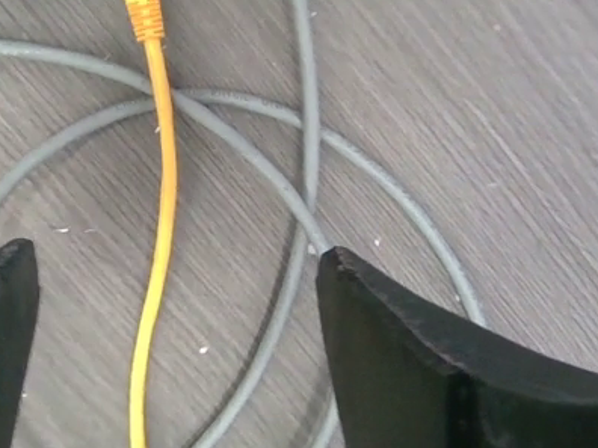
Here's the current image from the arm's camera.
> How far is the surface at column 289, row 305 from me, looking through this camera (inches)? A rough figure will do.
11 inches
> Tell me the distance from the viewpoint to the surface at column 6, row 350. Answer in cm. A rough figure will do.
11 centimetres
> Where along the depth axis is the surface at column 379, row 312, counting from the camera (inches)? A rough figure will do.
4 inches
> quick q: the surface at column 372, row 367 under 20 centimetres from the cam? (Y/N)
Y
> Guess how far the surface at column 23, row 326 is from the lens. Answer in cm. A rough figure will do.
13 centimetres
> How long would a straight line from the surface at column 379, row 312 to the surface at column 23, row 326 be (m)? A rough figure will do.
0.07 metres
